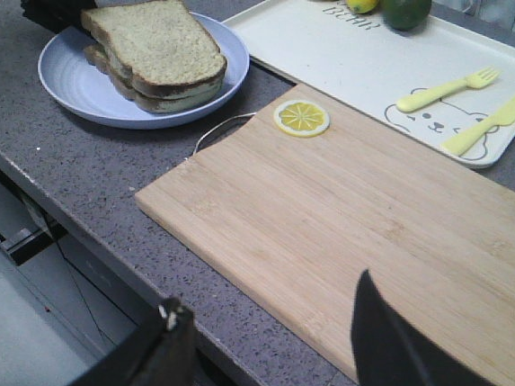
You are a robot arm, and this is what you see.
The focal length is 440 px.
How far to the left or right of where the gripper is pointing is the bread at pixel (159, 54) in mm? Something like 110 mm left.
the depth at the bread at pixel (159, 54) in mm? Roughly 453 mm.
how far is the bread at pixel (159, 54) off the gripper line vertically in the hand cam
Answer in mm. Looks like 56 mm up.
